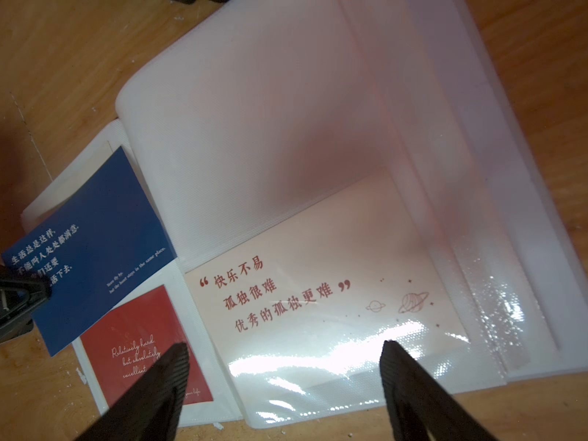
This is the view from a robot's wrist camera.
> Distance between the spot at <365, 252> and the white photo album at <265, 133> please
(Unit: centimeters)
9.0 centimeters
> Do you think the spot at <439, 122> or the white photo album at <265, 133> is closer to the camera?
the spot at <439, 122>
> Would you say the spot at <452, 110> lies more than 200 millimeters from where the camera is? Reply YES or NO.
NO
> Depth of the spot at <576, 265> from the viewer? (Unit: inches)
4.9 inches
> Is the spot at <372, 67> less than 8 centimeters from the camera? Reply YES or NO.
NO
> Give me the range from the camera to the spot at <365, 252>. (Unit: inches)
5.7 inches
